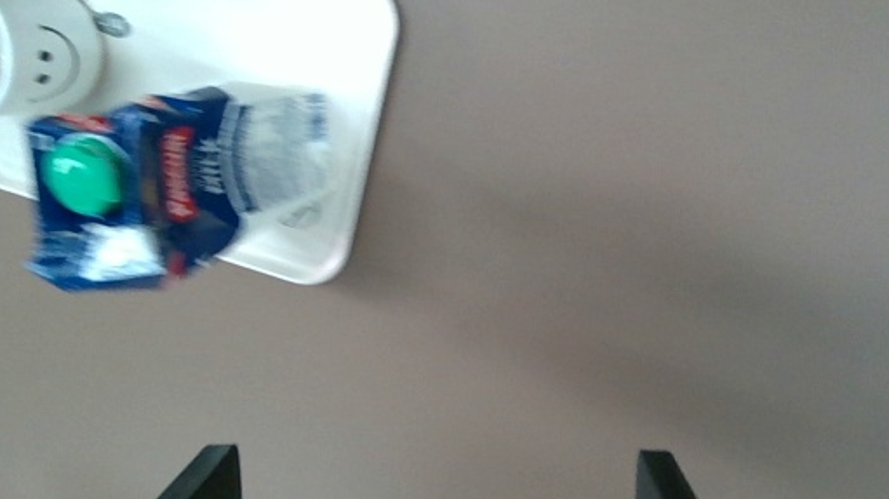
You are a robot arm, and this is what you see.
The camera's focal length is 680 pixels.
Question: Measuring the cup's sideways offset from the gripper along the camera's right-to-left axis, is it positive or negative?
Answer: positive

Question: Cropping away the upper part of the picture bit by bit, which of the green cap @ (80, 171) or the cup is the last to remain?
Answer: the green cap

